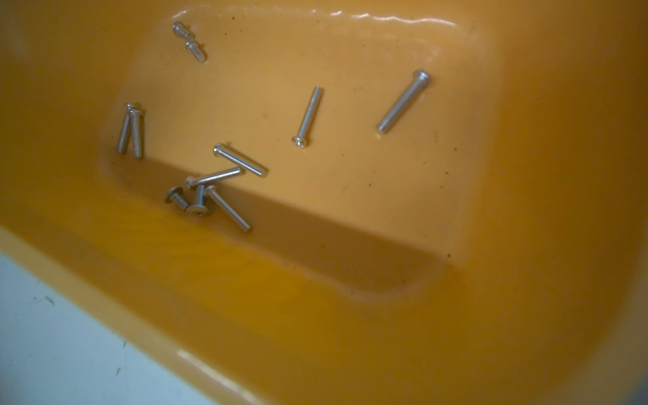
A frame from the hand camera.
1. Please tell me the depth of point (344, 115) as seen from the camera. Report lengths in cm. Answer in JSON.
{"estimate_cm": 11.9}
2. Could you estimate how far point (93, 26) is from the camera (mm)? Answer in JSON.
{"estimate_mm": 145}
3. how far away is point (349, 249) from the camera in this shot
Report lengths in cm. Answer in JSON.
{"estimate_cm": 10.5}
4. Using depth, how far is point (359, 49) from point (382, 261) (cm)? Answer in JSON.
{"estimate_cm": 10.6}
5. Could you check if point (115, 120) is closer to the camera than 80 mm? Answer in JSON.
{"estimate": false}
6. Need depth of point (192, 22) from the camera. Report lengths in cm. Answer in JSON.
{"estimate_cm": 16.1}
